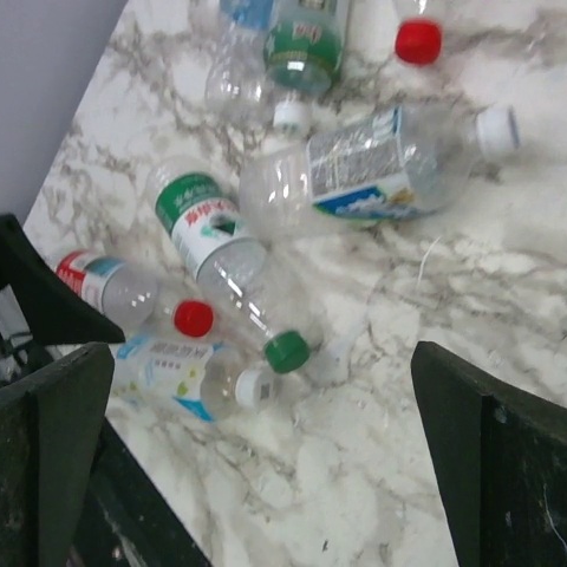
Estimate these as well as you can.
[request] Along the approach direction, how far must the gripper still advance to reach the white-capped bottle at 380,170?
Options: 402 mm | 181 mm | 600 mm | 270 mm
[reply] 181 mm
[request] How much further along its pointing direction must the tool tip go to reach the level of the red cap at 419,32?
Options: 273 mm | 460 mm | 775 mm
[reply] 273 mm
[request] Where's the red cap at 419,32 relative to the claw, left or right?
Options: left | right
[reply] right
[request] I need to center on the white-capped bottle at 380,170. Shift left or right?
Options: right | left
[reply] right
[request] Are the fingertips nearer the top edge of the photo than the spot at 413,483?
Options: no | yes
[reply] yes
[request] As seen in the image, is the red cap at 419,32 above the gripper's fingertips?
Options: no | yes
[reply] yes
